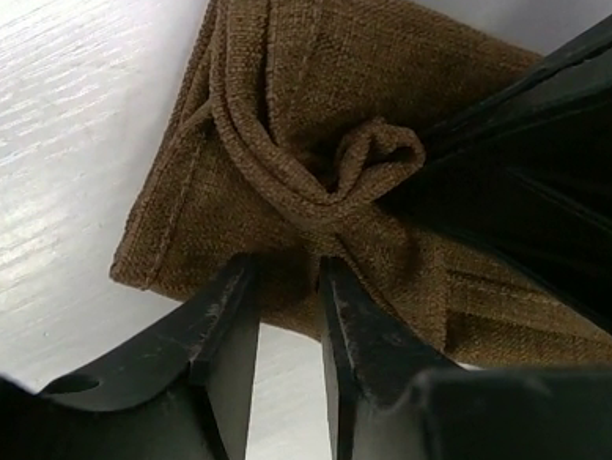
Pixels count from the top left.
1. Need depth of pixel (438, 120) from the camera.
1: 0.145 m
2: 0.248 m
1
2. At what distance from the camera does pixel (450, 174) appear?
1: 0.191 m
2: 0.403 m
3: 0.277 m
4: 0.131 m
4
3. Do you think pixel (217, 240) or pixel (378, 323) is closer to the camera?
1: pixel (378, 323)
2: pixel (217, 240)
1
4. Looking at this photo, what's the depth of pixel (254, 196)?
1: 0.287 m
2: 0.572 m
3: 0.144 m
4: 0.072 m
3
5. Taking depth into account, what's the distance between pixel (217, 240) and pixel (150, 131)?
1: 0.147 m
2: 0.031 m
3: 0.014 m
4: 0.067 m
2
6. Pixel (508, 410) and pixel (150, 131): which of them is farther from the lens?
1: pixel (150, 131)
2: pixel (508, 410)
1
